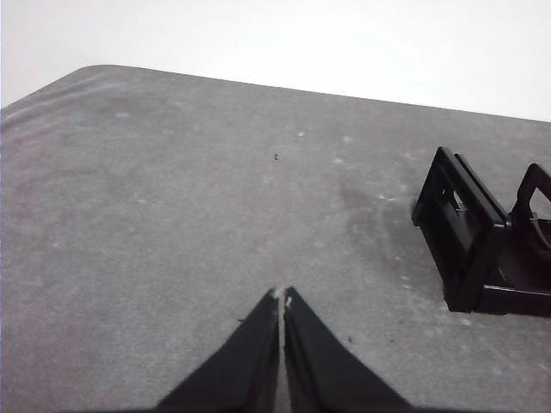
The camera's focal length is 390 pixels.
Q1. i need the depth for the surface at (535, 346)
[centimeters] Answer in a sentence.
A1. Measured from the camera, the surface at (535, 346) is 27.3 centimeters away.

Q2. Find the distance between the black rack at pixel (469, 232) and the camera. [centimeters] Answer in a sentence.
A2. Relative to the camera, the black rack at pixel (469, 232) sits at a depth of 29.3 centimeters.

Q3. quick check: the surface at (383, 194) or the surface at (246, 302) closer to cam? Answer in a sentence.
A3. Of the surface at (383, 194) and the surface at (246, 302), the lower depth value goes to the surface at (246, 302).

